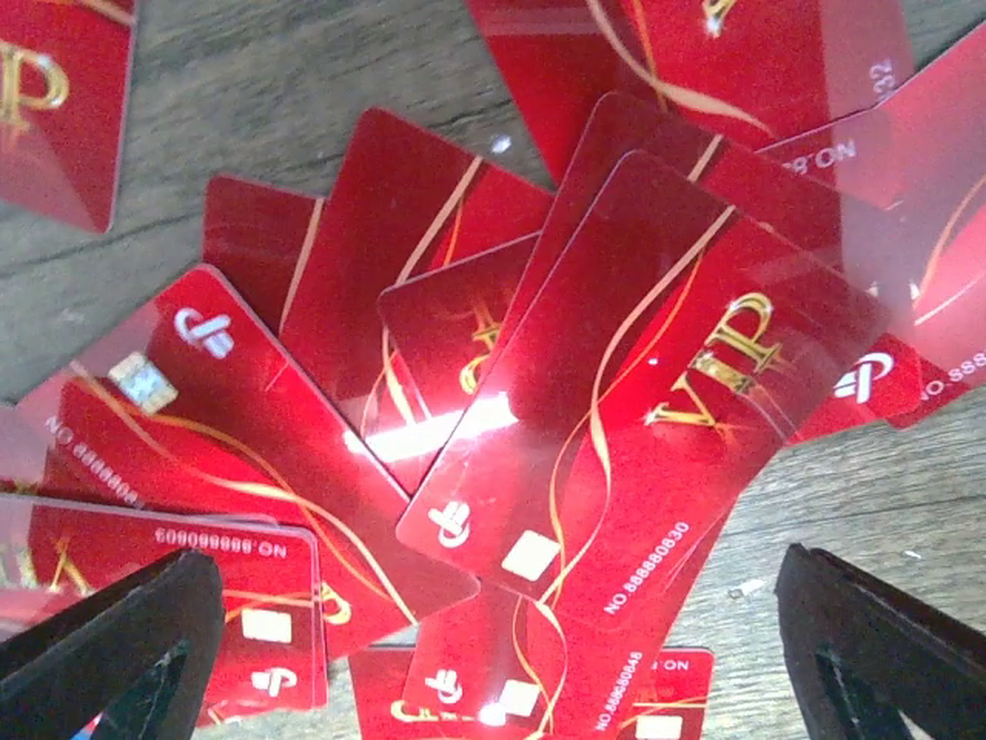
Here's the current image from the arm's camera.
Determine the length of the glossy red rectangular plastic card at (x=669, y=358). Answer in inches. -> Around 3.4 inches long.
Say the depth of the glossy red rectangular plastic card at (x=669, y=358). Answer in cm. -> Estimated at 10.5 centimetres.
